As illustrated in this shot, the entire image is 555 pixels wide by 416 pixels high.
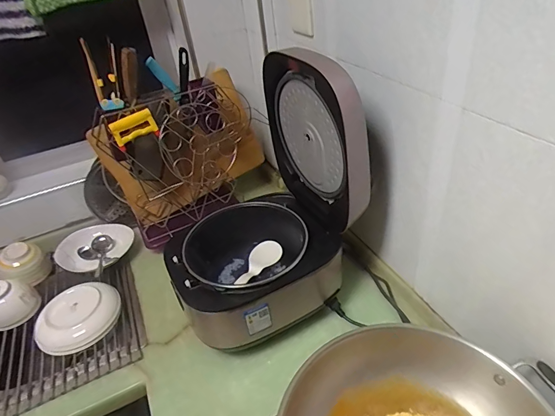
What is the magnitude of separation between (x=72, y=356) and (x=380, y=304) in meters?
0.656

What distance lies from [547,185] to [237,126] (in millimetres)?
661

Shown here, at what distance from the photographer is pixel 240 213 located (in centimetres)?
87.4

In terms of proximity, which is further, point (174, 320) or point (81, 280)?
point (81, 280)

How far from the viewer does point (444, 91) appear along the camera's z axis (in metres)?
0.525

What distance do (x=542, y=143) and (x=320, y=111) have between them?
314 mm

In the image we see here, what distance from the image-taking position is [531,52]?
40.5 centimetres

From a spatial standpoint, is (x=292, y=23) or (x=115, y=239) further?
(x=115, y=239)

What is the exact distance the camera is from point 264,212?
3.101 feet

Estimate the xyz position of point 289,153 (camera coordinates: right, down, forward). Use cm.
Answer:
(2.5, -11.4, 80.8)

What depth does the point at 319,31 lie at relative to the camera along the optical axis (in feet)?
2.541

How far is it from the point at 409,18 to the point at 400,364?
497 mm

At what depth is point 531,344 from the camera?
53.6cm

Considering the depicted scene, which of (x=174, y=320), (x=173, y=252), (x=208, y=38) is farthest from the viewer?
(x=208, y=38)

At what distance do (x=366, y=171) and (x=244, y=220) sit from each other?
35.3cm

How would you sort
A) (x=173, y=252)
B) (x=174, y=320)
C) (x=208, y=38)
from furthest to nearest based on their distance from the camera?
(x=208, y=38)
(x=174, y=320)
(x=173, y=252)

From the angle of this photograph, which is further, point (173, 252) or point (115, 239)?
point (115, 239)

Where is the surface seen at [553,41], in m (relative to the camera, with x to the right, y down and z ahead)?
(0.272, -0.164, 0.382)

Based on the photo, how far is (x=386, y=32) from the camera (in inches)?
23.51

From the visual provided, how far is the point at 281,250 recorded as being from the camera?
846mm

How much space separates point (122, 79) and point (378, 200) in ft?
1.903

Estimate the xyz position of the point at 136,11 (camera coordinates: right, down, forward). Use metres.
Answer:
(-0.403, -0.562, 1.109)

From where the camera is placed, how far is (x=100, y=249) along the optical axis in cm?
102.4
